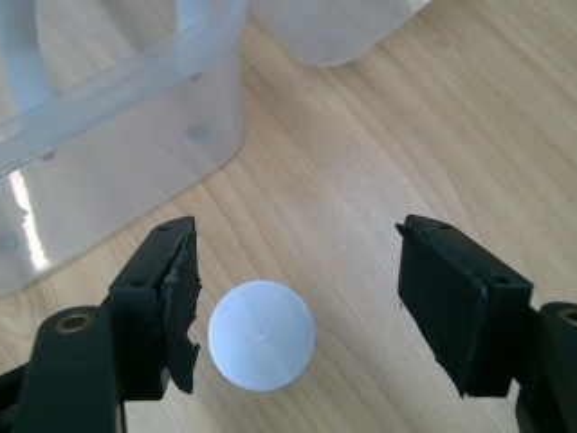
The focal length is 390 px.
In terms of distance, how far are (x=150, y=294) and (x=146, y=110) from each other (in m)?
0.097

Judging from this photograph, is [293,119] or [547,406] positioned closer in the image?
[547,406]

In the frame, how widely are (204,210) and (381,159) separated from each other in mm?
106

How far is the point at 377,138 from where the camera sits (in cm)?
23.6

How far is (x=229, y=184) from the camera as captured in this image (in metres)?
0.220

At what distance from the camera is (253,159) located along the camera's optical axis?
8.91 inches

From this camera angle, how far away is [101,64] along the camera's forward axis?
240 millimetres

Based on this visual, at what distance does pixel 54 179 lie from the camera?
0.140 metres

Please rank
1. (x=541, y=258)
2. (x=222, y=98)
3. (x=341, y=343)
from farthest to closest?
(x=541, y=258) → (x=341, y=343) → (x=222, y=98)

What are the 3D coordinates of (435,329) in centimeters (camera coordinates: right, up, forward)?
(3.1, -2.4, 8.5)

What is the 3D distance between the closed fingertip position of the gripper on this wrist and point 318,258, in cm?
9.9

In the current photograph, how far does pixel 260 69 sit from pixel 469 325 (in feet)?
0.700

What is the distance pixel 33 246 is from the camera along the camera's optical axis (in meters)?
0.168

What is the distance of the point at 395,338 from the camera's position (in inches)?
7.84

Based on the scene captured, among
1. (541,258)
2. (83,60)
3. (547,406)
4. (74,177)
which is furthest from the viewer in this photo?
(83,60)

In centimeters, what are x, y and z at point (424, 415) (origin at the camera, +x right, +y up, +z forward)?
(6.4, -9.5, 18.8)

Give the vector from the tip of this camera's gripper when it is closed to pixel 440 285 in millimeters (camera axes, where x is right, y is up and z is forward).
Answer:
(29, -6, -30)

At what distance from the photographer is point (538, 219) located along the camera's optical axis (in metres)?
0.225

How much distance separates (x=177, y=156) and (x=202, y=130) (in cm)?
1.8

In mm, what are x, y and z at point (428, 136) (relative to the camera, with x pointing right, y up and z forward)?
(83, 48, 238)

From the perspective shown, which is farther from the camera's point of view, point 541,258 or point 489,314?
point 541,258

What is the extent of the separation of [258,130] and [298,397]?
5.78 inches

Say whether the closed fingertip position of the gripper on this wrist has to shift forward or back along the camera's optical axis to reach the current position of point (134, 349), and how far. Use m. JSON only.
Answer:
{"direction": "back", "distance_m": 0.043}

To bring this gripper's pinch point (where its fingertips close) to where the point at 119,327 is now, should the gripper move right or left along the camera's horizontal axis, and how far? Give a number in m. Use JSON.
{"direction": "left", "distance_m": 0.033}

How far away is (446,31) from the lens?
265 millimetres

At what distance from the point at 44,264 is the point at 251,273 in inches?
4.10
